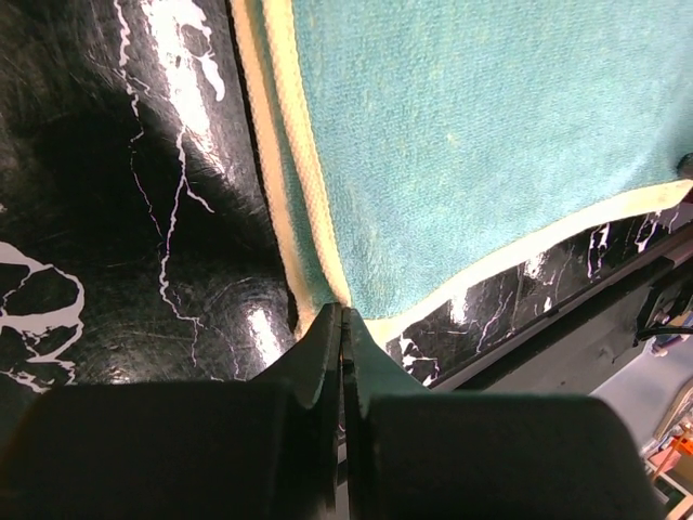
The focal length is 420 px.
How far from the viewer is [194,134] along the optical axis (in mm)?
112

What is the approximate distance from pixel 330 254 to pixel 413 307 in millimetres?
54

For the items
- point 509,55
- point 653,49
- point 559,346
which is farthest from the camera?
point 559,346

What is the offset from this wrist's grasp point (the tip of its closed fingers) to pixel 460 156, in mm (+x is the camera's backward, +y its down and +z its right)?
(-9, -60, 44)

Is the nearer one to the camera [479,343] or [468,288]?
[468,288]

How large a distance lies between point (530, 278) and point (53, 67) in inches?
9.24

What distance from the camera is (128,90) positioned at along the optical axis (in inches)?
3.92

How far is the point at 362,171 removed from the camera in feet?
0.455

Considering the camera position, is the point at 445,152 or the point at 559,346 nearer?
the point at 445,152

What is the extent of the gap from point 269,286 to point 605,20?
0.549ft

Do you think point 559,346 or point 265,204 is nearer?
point 265,204

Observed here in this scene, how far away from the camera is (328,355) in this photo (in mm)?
95

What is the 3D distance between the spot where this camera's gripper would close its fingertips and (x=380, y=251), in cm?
2.8

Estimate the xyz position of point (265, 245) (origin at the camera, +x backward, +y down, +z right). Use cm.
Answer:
(-14.0, -0.6, -2.7)

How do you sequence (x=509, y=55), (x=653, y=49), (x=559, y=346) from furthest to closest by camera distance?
(x=559, y=346) → (x=653, y=49) → (x=509, y=55)

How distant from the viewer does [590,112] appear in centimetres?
18.5

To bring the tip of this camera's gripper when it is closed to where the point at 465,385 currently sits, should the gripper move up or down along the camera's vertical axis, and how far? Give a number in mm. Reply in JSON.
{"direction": "down", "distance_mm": 57}

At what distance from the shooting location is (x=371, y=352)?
98 mm

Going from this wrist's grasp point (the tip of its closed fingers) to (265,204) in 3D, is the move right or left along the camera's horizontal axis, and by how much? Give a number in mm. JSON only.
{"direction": "left", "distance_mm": 24}

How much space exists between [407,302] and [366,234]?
0.042 meters

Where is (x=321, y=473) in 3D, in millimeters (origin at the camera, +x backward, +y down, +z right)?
(-63, 32, -4)

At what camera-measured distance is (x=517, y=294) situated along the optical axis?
0.804ft

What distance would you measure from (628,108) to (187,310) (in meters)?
0.214

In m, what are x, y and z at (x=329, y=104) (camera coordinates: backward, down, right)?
(-0.123, -0.046, -0.005)

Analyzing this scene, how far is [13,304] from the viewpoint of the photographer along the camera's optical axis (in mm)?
108

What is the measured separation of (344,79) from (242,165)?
3.9 cm

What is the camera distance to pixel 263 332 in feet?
0.516
